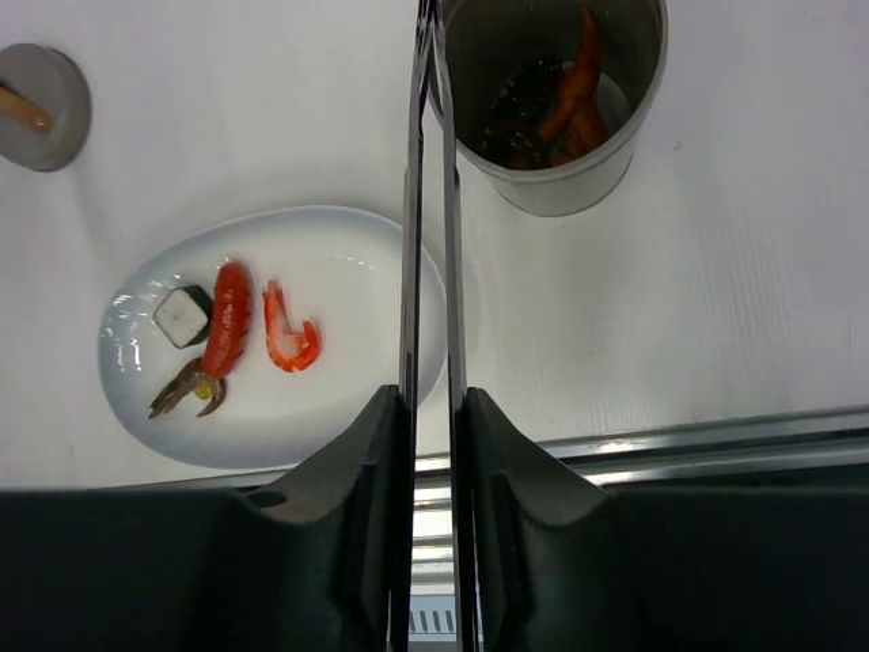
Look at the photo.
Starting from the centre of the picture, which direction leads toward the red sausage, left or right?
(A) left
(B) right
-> A
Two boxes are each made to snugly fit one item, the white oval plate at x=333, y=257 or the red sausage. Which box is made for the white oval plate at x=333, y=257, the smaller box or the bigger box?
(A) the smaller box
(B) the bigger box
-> B
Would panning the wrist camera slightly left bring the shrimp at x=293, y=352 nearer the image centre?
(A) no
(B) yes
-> B
